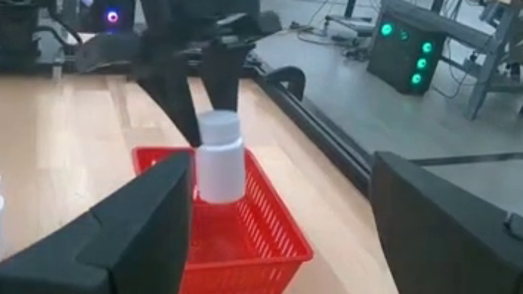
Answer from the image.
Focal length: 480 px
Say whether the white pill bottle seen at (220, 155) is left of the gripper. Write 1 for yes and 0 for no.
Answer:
1
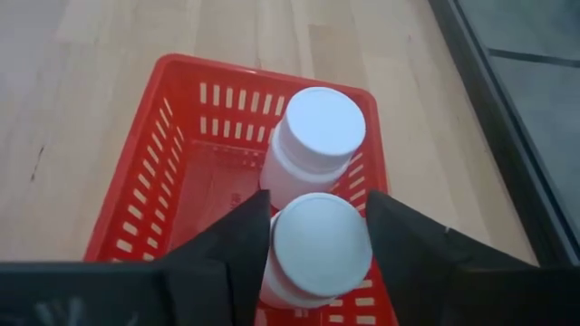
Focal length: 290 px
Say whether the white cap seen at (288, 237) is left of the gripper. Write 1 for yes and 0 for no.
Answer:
1
